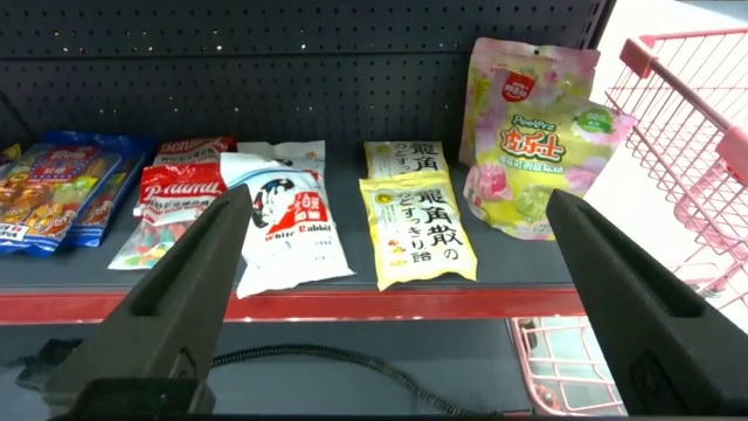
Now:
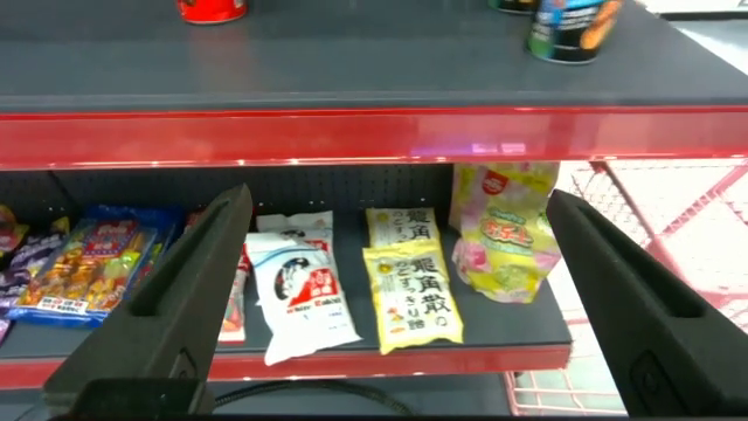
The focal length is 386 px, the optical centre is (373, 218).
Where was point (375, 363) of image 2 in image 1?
[371, 303]
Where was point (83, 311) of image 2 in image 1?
[21, 236]
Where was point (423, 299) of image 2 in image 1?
[430, 231]
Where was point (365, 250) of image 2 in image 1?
[361, 181]
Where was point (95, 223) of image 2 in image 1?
[49, 149]
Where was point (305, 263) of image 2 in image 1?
[289, 185]
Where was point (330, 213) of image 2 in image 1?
[322, 143]
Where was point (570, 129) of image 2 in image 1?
out of view
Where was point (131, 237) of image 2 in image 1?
[89, 163]
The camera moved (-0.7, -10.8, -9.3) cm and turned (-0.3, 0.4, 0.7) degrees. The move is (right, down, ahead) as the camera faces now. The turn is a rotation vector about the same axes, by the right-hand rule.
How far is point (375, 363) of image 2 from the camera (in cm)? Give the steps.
In image 1: (371, 303)
Lens distortion: small
With the camera's turn undone = (371, 303) rotated by (0.3, -0.4, -0.7) degrees = (369, 301)
Disparity in y = 301 - 363 = -62 px
Pixels from centre = 301 - 218 = 83 px
Depth = (focal length · move down - pixels from centre · move ahead) / disparity = (386 · (-10.8) - 83 · (-9.3)) / (-62) = (-4168.8 - (-771.9)) / (-62) = -3396.9 / (-62) = 54.8 cm
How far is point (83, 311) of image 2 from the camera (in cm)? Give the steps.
In image 1: (21, 236)
Lens distortion: small
With the camera's turn undone = (21, 236) rotated by (0.3, -0.4, -0.7) degrees = (16, 238)
Disparity in y = 238 - 311 = -73 px
Pixels from centre = 238 - 218 = 20 px
Depth = (focal length · move down - pixels from centre · move ahead) / disparity = (386 · (-10.8) - 20 · (-9.3)) / (-73) = (-4168.8 - (-186)) / (-73) = -3982.8 / (-73) = 54.6 cm
